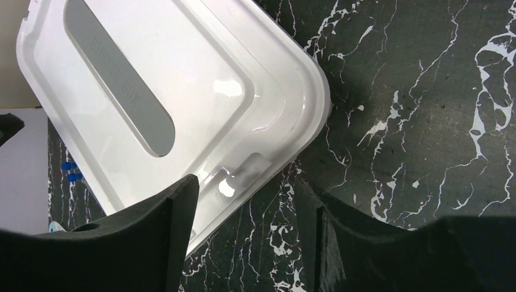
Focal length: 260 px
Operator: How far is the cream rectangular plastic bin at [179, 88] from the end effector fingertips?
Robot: 77mm.
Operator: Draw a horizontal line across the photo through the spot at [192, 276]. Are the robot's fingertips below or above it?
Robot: Above.
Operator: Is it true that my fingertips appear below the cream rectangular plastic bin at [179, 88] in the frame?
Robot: Yes.
